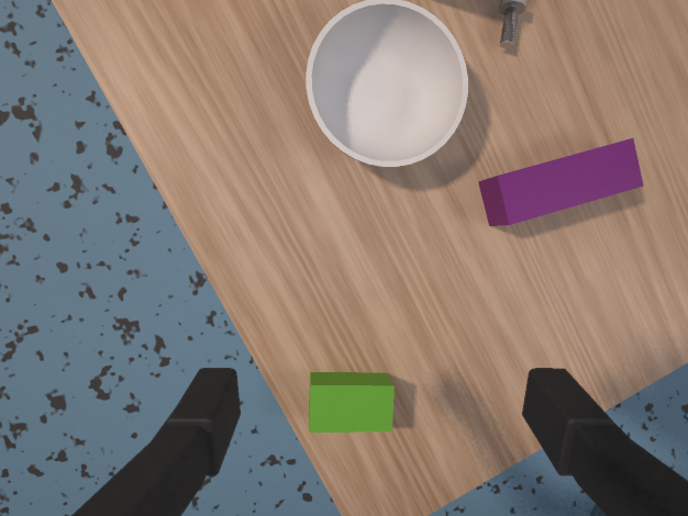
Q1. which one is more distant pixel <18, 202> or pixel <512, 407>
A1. pixel <512, 407>

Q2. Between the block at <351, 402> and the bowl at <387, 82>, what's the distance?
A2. 7 inches

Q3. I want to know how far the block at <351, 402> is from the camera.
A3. 9 inches

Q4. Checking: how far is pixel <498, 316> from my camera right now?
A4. 10 inches

